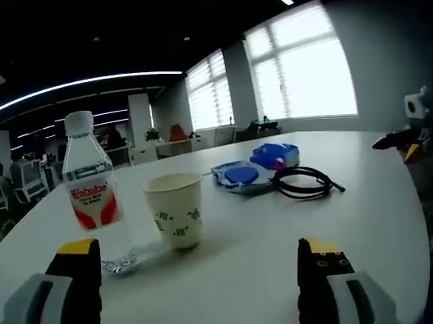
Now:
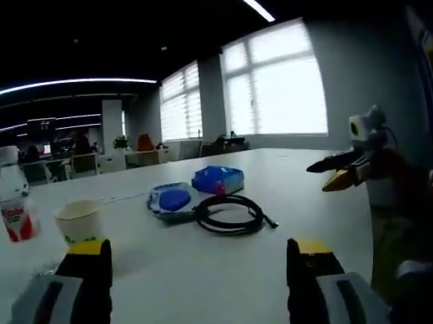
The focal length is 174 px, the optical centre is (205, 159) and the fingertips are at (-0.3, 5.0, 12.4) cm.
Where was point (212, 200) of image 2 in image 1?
[282, 172]
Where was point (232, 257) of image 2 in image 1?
[319, 219]
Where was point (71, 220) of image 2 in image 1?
[172, 191]
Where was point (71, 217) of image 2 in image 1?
[171, 188]
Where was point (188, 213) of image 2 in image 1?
[264, 185]
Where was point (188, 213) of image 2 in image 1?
[265, 185]
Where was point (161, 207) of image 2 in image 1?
[235, 182]
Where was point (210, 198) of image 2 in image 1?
[279, 170]
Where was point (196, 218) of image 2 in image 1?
[275, 188]
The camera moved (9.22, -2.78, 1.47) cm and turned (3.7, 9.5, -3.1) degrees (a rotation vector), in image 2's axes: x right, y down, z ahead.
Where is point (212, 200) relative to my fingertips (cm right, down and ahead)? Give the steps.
Same point in image 1: (282, 172)
Lens distortion: too large to triangulate
Estimated depth ≈ 36.6 cm
Right of the camera ≈ 1.6 cm
Down from the camera ≈ 8.8 cm
Offset = (right, down, depth) − fingertips = (1.6, 8.8, 36.6) − (-0.3, 5.0, 12.4) = (1.9, 3.8, 24.2) cm
Between the fingers? no
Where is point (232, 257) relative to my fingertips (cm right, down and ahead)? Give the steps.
Same point in image 1: (319, 219)
Lens distortion: too large to triangulate
Estimated depth ≈ 20.5 cm
Right of the camera ≈ 3.7 cm
Down from the camera ≈ 13.2 cm
Offset = (right, down, depth) − fingertips = (3.7, 13.2, 20.5) − (-0.3, 5.0, 12.4) = (4.0, 8.2, 8.1) cm
Between the fingers? no
